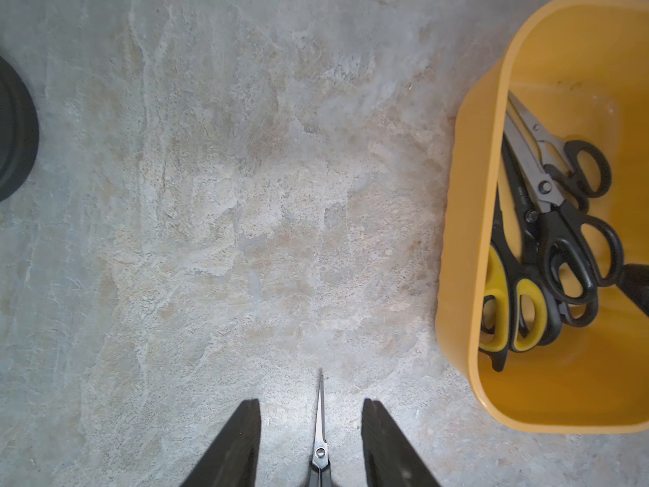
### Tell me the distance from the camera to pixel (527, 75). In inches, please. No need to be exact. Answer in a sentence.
It's about 8 inches away.

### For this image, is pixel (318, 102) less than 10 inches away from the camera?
Yes.

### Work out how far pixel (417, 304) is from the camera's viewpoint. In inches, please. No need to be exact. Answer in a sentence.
It's 9 inches away.

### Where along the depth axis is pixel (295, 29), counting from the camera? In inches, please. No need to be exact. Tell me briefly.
Roughly 8 inches.

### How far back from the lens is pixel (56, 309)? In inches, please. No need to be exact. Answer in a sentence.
It's roughly 8 inches from the lens.

